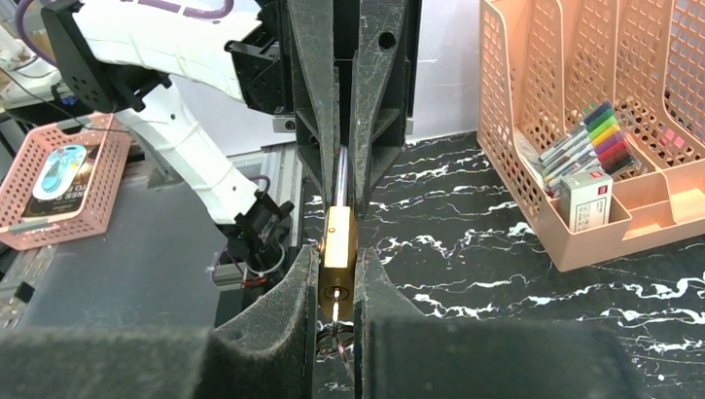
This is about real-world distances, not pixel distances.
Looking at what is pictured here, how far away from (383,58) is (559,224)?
18.08 inches

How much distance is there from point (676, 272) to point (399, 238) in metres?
0.390

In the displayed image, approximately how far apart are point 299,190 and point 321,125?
64.4 cm

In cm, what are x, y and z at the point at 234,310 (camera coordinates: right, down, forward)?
(-18.3, 17.4, 65.9)

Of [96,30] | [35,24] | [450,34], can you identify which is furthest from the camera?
[35,24]

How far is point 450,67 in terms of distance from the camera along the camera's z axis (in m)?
0.792

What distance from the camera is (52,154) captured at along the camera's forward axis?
3.116 feet

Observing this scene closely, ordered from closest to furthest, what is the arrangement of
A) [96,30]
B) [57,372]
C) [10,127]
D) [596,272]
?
[57,372], [96,30], [596,272], [10,127]

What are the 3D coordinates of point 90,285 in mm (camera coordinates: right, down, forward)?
(-469, 155, 759)

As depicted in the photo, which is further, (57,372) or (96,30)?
(96,30)

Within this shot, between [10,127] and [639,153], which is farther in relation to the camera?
[10,127]

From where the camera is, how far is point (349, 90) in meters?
0.194

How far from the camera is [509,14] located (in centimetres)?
64.2

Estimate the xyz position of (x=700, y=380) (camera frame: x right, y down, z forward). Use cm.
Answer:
(40.0, 20.7, 46.3)

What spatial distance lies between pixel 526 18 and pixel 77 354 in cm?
74.3

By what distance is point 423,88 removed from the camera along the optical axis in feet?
2.699

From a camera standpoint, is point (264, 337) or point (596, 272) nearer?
point (264, 337)

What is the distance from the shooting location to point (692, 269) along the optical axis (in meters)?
0.553

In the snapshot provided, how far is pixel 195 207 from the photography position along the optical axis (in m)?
0.844

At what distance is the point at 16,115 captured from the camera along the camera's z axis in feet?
4.319

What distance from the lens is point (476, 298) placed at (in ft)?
1.931

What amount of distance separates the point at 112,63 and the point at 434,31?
0.519 meters

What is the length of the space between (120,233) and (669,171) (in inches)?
37.14
